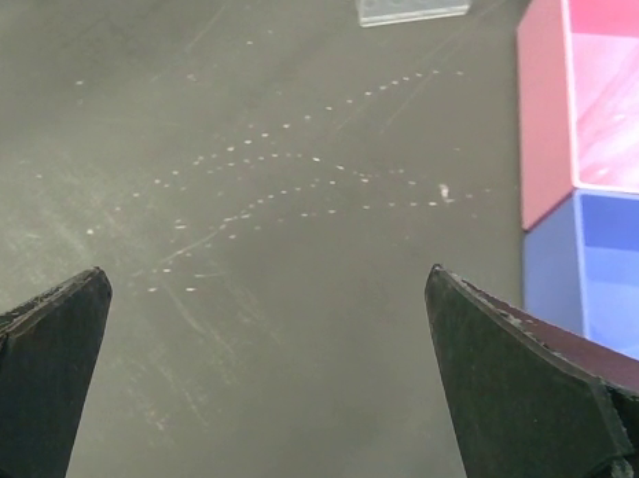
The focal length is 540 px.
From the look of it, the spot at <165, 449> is 28.9 cm from the camera.
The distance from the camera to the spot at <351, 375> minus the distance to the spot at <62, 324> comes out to 18.6 cm.
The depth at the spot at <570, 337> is 10.4 cm.
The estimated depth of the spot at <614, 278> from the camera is 31.5 cm.
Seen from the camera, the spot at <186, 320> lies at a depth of 31.0 cm.
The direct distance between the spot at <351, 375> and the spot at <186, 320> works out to 9.9 cm.
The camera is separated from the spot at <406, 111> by 35.1 cm.
